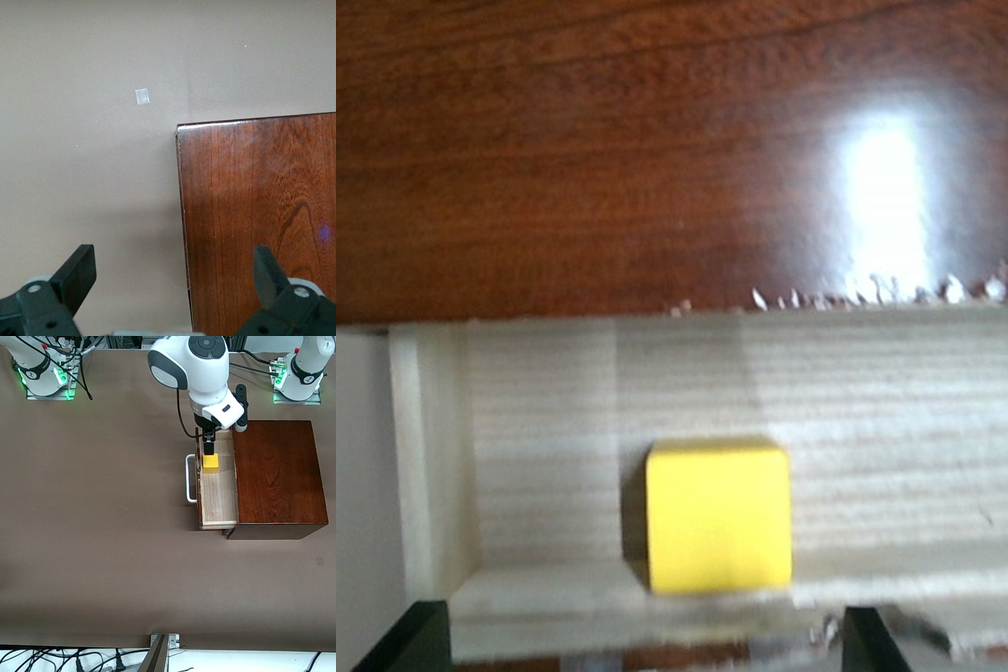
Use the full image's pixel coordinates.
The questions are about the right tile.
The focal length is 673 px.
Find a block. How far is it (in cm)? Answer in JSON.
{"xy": [721, 515], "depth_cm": 23.0}
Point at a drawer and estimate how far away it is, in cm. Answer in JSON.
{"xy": [918, 428], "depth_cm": 27.9}
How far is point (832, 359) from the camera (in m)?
0.28
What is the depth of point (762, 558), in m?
0.23
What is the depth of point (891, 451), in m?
0.28
